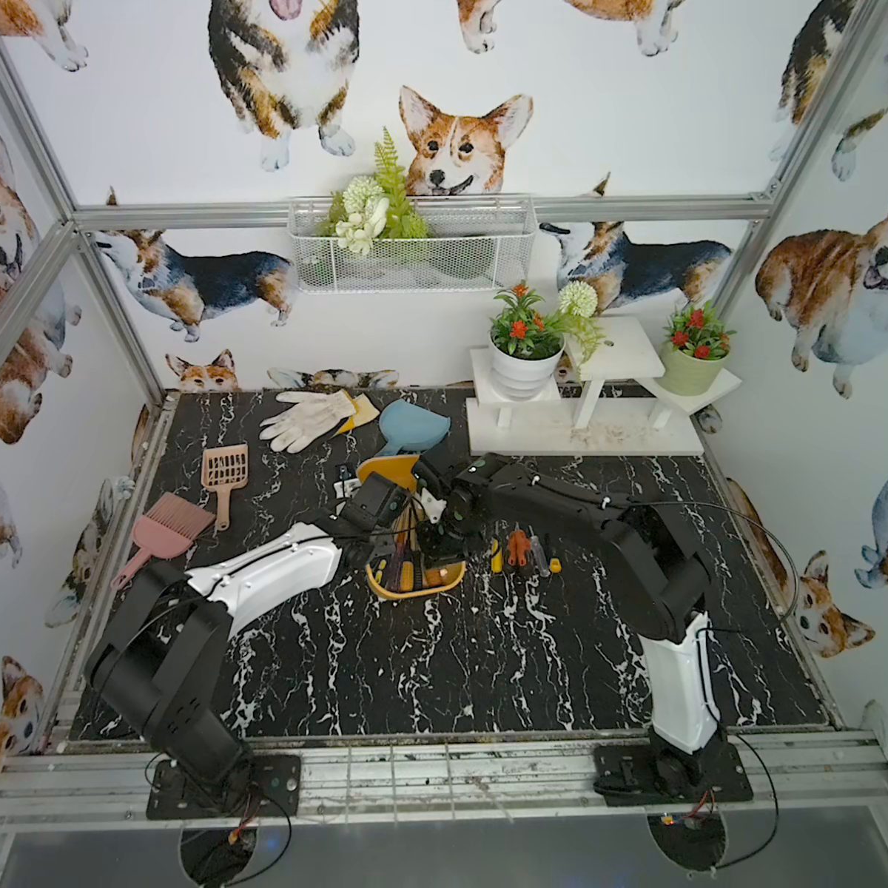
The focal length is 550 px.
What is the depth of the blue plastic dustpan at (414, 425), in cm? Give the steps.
Edges: (379, 425), (450, 425)
True size ≈ 15.1 cm
Size in the image = 450 − 379 = 71 px
Distance = focal length × true size / size in the image = 550 × 15.1 / 71 = 117.0 cm
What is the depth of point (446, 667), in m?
0.86
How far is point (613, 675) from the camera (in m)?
0.85
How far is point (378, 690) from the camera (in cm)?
83.6
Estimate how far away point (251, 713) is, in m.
0.82
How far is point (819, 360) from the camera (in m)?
0.89
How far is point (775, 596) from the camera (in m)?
0.98
